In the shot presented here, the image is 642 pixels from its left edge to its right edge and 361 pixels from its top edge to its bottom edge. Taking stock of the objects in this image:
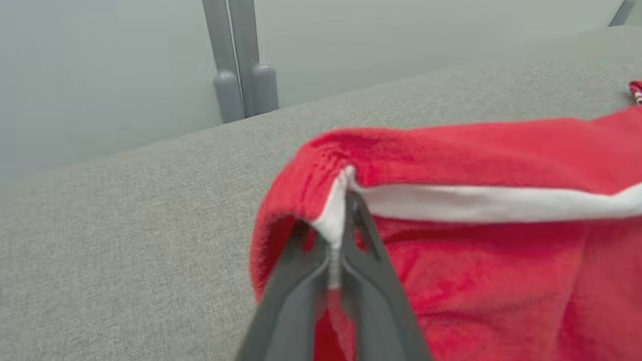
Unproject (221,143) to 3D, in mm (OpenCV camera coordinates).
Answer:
(-92, -34, 360)

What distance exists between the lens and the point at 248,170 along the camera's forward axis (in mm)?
333

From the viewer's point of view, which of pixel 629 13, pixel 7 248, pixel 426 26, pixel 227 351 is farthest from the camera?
pixel 629 13

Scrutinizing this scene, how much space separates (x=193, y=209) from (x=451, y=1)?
2.101 feet

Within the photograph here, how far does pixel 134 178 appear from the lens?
327mm

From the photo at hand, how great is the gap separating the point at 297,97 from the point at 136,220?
18.98 inches

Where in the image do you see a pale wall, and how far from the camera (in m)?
[10, 28], 0.472 m

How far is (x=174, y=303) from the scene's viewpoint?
0.251 meters

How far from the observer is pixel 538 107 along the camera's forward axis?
0.399m

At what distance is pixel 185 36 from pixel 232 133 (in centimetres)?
28.6

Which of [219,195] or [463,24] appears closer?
[219,195]

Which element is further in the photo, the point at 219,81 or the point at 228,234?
the point at 219,81

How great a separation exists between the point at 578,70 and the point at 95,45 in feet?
2.034

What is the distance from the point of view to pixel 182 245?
0.281 metres

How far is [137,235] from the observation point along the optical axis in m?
0.286

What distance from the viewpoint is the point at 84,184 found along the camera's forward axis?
1.059 feet

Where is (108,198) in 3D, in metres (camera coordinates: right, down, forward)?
(-0.171, 0.014, 0.312)

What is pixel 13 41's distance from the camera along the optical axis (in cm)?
48.2
